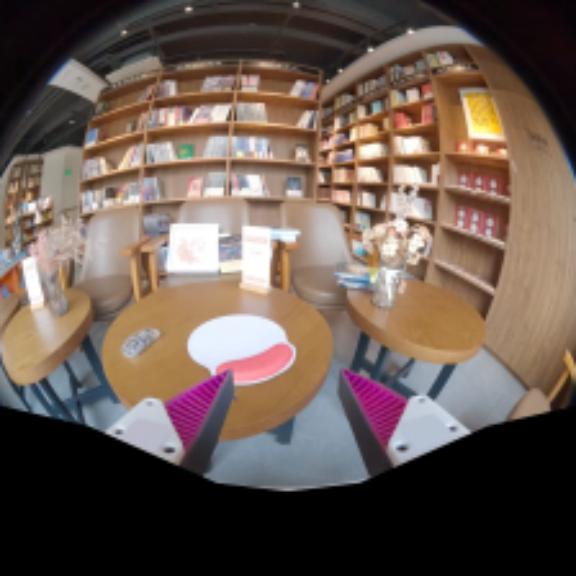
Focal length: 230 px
Going straight from the small grey mouse @ (140, 340) to the surface at (381, 119) covers 11 feet.
Going straight from the surface at (222, 186) to the surface at (464, 381) covers 8 feet.
Going straight from the surface at (266, 420) to the surface at (348, 351) covers 4 feet.
Going straight from the surface at (425, 160) to the surface at (276, 147) covers 6 feet.
